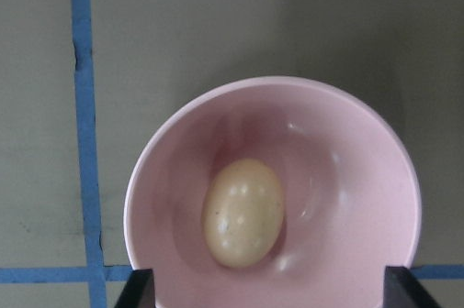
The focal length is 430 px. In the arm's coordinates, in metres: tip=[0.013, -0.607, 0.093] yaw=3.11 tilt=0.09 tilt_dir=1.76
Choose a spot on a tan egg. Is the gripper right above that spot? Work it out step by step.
Tan egg: pixel (243, 202)
Where the gripper would land: (255, 224)
Gap right in the image ~ -0.005 m
Gap up in the image ~ 0.011 m
Image right, in the arm's axes = (cos(yaw), sin(yaw)) = (cos(3.11), sin(3.11)) = (-1.000, 0.032)
Image up, in the arm's axes = (-sin(yaw), cos(yaw)) = (-0.032, -1.000)
Move = gap right * image right + gap up * image up = -0.005 * (-1.000, 0.032) + 0.011 * (-0.032, -1.000) = (0.005, -0.011) m
Goal = tip + move = (0.013, -0.607) + (0.005, -0.011) = (0.018, -0.618) m
Distance to move = sqrt(0.005**2 + (-0.011)**2) = 0.012 m
Lined up (within 0.02 m)? 0.012 < 0.02, so yes
